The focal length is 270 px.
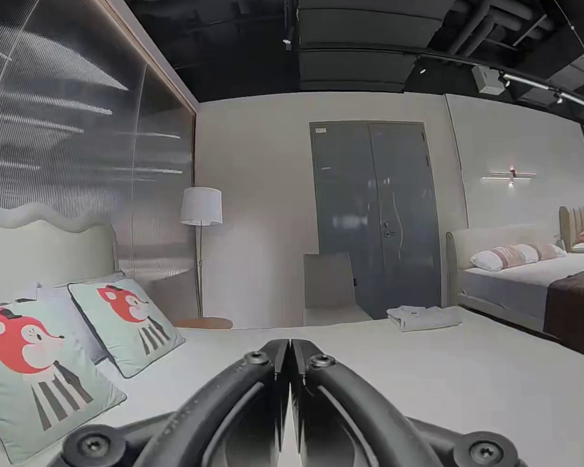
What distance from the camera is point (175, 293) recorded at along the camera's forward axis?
2.316 metres

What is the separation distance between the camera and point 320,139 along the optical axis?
2.962 m

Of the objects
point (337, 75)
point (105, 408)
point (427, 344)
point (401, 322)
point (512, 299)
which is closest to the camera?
point (105, 408)

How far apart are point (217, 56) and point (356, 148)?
7.385 ft

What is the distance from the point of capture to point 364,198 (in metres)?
2.925

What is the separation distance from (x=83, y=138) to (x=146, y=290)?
3.879 feet

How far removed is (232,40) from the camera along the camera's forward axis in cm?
298.0

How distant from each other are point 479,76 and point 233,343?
4.466 meters

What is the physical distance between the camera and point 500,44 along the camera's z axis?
2569mm

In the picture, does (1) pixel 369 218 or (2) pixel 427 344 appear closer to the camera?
(2) pixel 427 344

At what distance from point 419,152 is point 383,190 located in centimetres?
71.6

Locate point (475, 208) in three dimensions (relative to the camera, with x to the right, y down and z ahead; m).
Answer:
(2.311, -0.312, 2.855)

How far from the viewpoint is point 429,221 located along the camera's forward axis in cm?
290.1

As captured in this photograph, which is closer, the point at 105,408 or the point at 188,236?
the point at 105,408

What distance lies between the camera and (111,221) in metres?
1.470

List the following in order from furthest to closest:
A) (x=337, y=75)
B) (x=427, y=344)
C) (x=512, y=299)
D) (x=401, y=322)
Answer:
(x=337, y=75), (x=512, y=299), (x=401, y=322), (x=427, y=344)

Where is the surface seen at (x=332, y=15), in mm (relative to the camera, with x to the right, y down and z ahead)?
(337, -1832, 1747)

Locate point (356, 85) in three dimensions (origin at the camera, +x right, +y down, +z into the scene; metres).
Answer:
(0.779, -1.801, 2.876)

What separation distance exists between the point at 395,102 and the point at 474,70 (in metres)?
1.645

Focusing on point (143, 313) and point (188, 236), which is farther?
point (188, 236)

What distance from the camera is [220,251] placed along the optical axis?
2.862 meters

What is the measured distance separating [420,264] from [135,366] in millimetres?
2950

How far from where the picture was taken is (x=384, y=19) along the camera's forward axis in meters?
1.746
